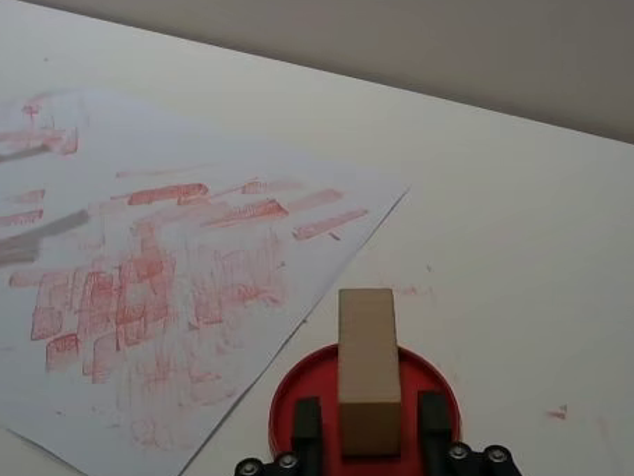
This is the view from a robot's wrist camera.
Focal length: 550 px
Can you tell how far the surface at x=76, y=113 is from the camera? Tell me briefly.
The surface at x=76, y=113 lies at roughly 37.0 cm from the camera.

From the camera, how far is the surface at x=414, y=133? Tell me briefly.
From where the picture was taken, the surface at x=414, y=133 is about 34.1 cm away.

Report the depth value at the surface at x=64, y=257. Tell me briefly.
In this image, the depth of the surface at x=64, y=257 is roughly 28.0 cm.

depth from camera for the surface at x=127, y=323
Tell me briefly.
The camera sees the surface at x=127, y=323 at a depth of 25.0 cm.

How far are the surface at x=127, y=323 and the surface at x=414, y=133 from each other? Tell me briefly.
The estimated distance from the surface at x=414, y=133 to the surface at x=127, y=323 is 19.9 cm.

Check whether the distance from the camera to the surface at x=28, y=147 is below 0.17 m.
No.

